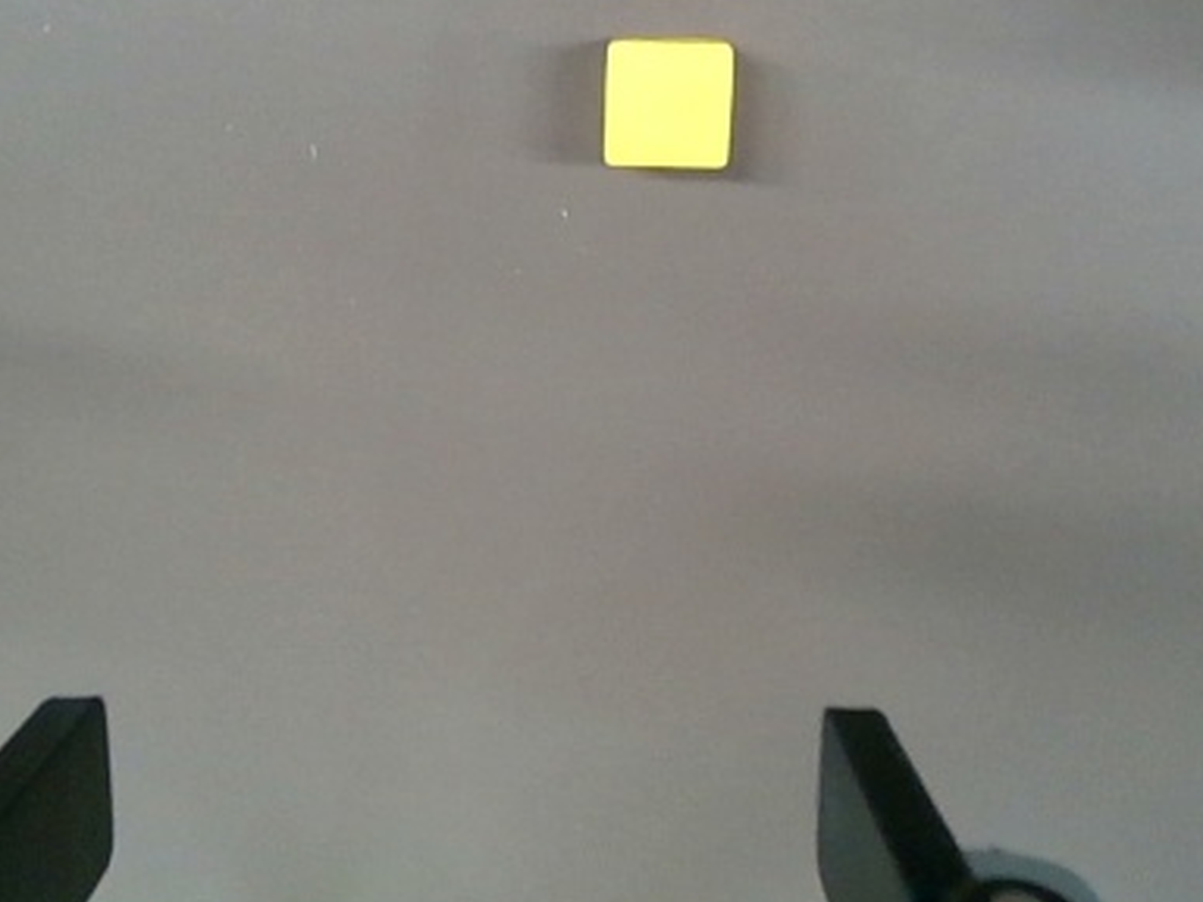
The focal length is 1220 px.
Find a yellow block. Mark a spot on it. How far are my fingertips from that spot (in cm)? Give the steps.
Where the fingertips would meet: at (476, 737), depth ≈ 16.4 cm
Yellow block: at (668, 89), depth ≈ 47.6 cm
Forward = object depth - fingertip depth = 47.6 - 16.4 = 31.2 cm
Right of the fingertips ≈ 5.5 cm
Down from the fingertips ≈ -14.1 cm
Total distance = sqrt(forward^2 + right^2 + down^2) = sqrt(31.2^2 + 5.5^2 + (-14.1)^2) = 34.7 cm
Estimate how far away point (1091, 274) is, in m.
0.537
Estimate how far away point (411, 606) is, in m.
0.597
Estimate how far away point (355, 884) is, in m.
0.638
